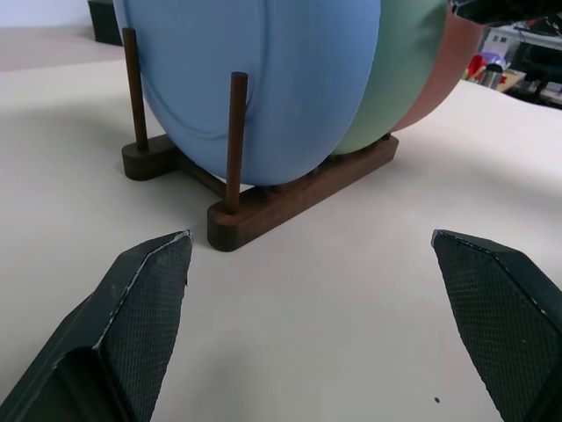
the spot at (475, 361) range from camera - 0.082 m.
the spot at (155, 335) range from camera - 0.075 m.
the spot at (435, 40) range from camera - 0.191 m.
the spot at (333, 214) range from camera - 0.240 m.
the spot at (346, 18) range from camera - 0.132 m.
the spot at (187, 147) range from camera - 0.220 m.
